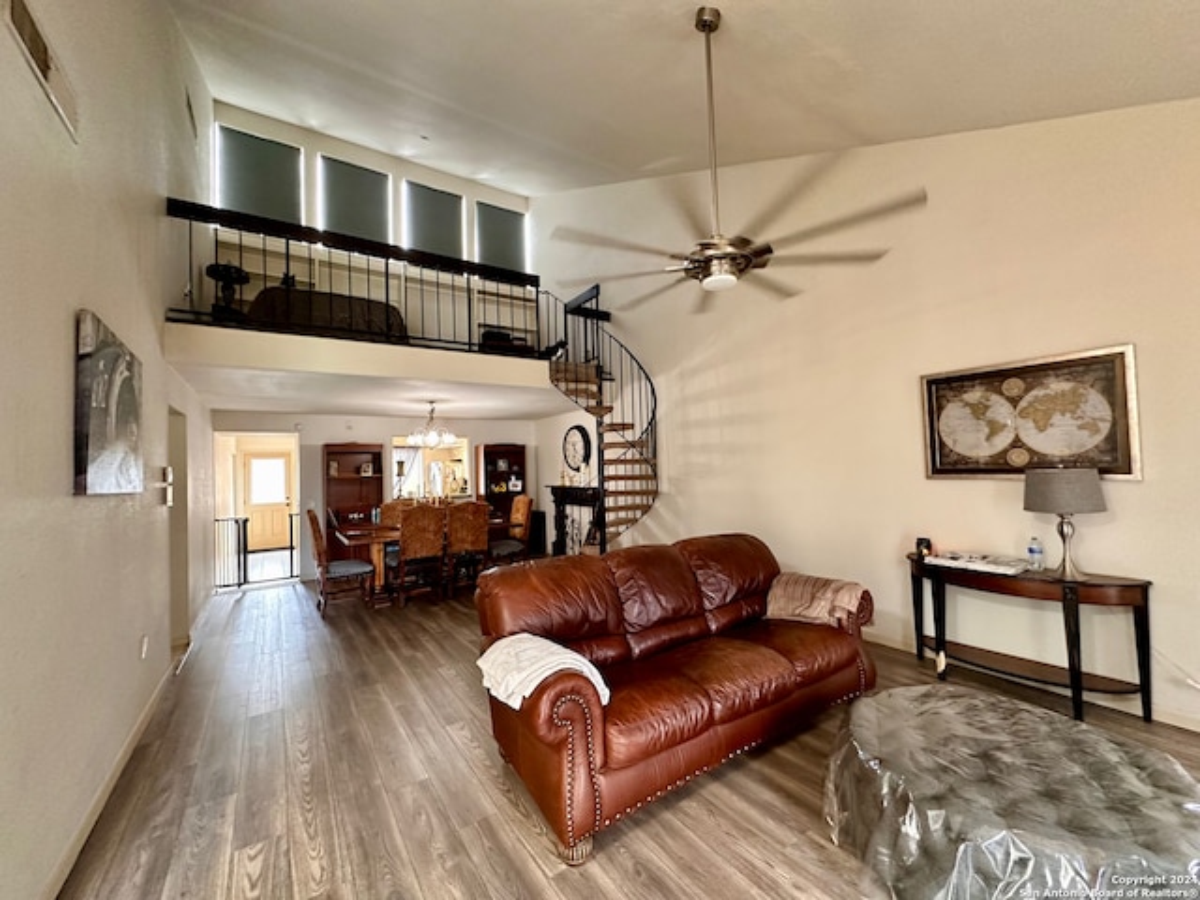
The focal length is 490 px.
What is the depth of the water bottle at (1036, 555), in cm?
310.9
